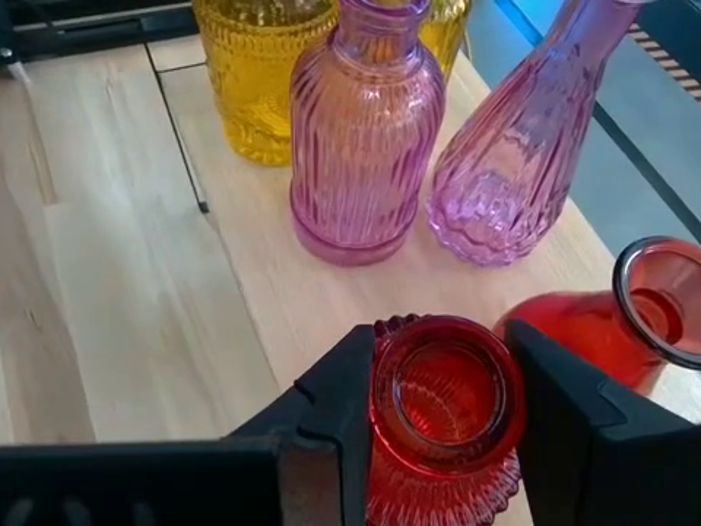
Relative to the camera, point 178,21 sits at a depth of fifty-two centimetres.
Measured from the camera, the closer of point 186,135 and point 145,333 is point 186,135.
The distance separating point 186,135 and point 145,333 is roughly seventeen centimetres.
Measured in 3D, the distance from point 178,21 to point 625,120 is one hundred eighty centimetres.
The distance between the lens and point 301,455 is five centimetres.
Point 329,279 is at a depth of twenty-four centimetres.
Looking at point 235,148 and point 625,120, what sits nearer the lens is point 235,148.
